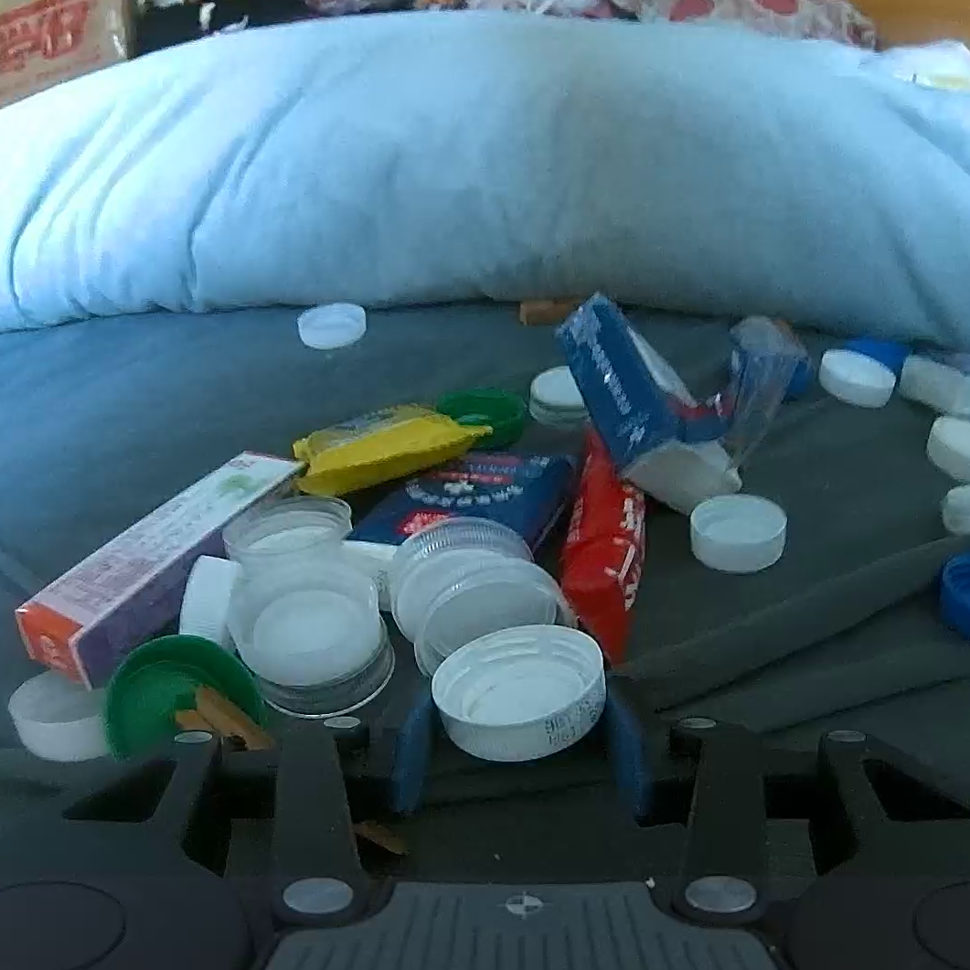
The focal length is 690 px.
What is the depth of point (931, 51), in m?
0.615
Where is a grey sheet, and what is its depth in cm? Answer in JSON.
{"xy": [827, 634], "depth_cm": 18.4}
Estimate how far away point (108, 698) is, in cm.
12.7
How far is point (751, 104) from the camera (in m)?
0.333
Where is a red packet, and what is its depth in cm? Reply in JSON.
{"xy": [603, 544], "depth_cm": 19.6}
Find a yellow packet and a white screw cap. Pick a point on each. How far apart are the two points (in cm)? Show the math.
Yellow packet: at (381, 446), depth: about 21.7 cm
White screw cap: at (520, 692), depth: about 13.7 cm
Gap across the image: about 7.5 cm
Depth gap = 21.7 - 13.7 = 8.0 cm
Distance = sqrt(gap across the image^2 + depth gap^2) = sqrt(7.5^2 + 8.0^2) = 11.0 cm
